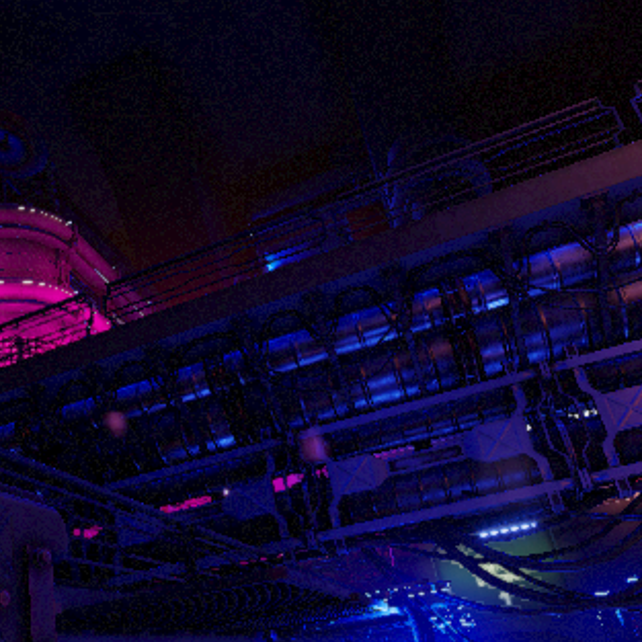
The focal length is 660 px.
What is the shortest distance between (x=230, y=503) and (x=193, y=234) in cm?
5632

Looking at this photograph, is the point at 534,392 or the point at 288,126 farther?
the point at 288,126

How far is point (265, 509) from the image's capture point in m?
13.3

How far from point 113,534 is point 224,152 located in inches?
2731

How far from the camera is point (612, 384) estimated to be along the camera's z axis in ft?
44.4

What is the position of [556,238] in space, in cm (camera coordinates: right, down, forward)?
(427, -138, 1389)

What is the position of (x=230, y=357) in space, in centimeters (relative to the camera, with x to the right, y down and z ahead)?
(-200, 84, 1410)

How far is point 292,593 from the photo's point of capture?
620 centimetres

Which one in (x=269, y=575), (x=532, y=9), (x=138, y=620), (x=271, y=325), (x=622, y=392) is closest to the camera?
(x=269, y=575)

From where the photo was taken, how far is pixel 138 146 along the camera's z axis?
6674cm

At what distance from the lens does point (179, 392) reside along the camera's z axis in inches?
555

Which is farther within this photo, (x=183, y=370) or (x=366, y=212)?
(x=366, y=212)

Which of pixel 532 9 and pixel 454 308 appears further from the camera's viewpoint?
pixel 532 9

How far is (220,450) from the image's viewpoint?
49.1 ft

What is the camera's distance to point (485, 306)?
44.6ft

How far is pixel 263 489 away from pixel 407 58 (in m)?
58.0

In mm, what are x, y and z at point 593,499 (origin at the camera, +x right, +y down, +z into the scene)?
(4979, 3447, 13028)

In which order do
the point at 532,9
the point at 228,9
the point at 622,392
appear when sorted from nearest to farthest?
the point at 622,392, the point at 228,9, the point at 532,9

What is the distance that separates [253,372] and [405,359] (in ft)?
10.4

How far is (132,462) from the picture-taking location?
589 inches

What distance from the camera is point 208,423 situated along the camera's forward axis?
1471 centimetres

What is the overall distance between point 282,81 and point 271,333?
6353 cm

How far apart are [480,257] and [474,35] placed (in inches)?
2694
